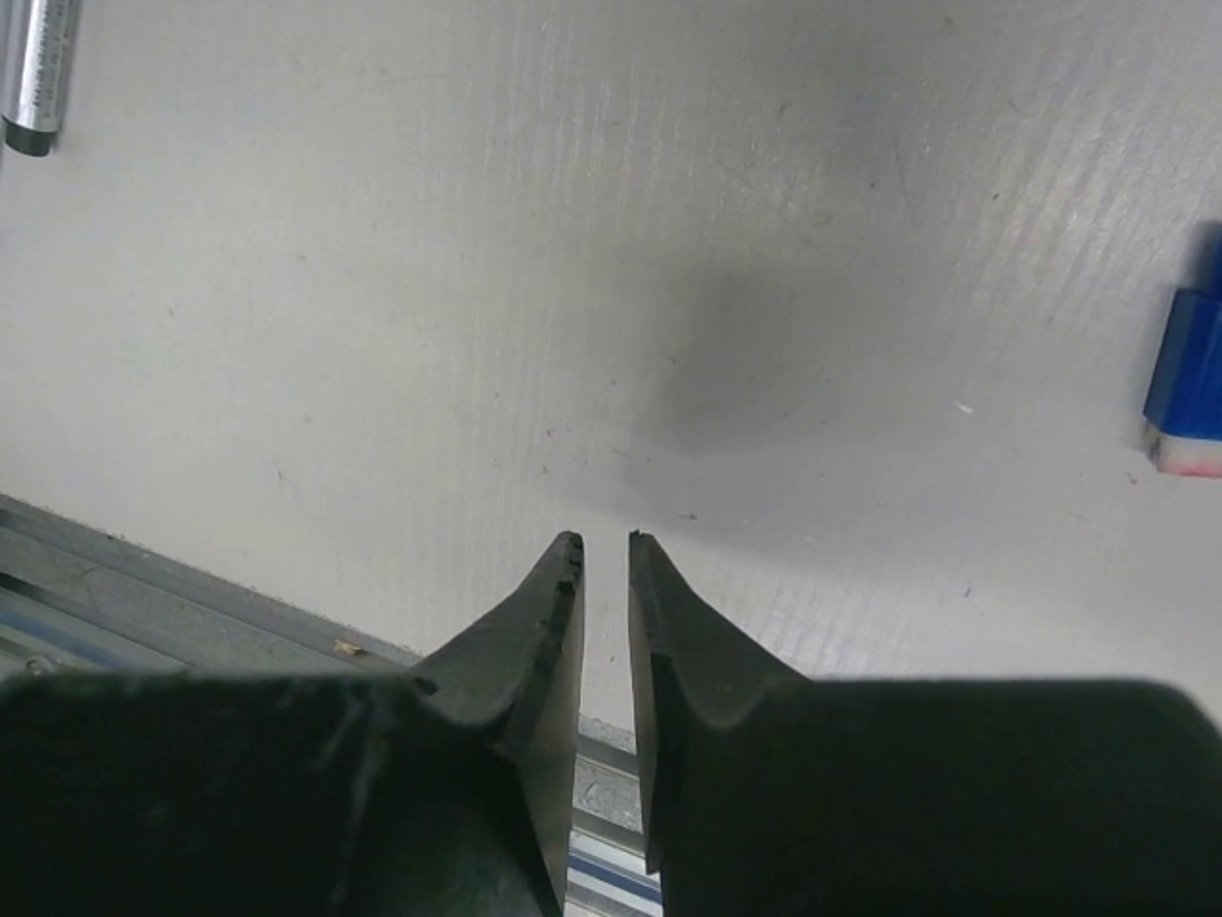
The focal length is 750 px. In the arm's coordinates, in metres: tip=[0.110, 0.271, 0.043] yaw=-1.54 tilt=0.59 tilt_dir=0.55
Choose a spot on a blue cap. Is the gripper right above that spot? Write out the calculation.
Blue cap: pixel (1186, 386)
Spot straight below the gripper: (643, 500)
Error right in the picture ≈ 0.095 m
Error up in the picture ≈ 0.039 m
Picture right, in the arm's axes = (cos(yaw), sin(yaw)) = (cos(-1.54), sin(-1.54)) = (0.031, -1.000)
Picture up, in the arm's axes = (-sin(yaw), cos(yaw)) = (1.000, 0.031)
Move = error right × picture right + error up × picture up = 0.095 × (0.031, -1.000) + 0.039 × (1.000, 0.031) = (0.042, -0.094) m
Goal = tip + move = (0.110, 0.271) + (0.042, -0.094) = (0.152, 0.177) m
Length of the move = √(0.042² + (-0.094)²) = 0.103 m
Lined up (within 0.02 m)? 0.103 ≥ 0.02, so no
